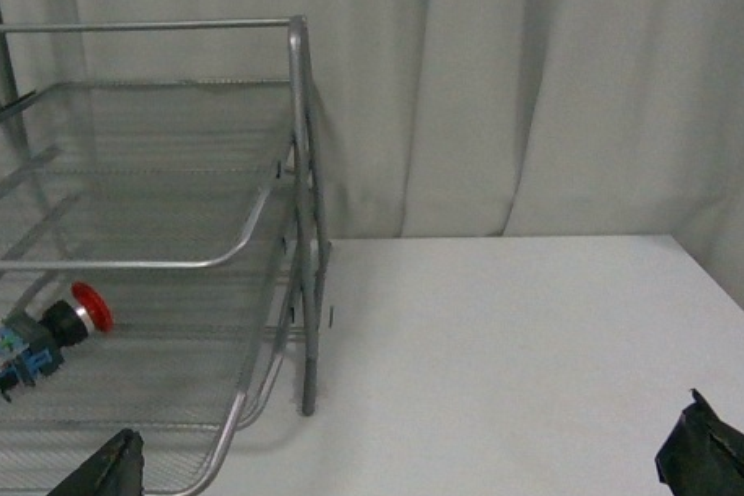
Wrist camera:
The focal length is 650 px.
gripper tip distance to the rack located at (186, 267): 26.5 cm
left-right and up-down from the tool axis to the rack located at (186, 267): left: 8.6 cm; down: 9.6 cm
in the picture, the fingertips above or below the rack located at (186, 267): below
